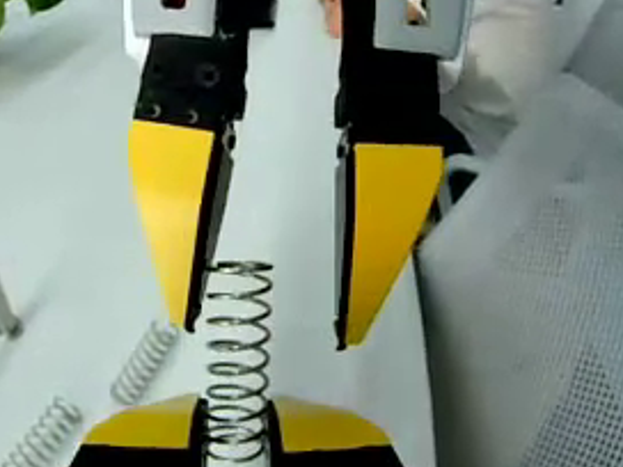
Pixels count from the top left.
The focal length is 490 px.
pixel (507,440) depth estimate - 8.7 inches
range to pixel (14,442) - 7.3 inches
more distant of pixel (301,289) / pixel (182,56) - Pixel (301,289)
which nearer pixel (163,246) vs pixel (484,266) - Pixel (163,246)
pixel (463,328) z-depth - 10.7 inches
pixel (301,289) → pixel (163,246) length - 7.7 inches
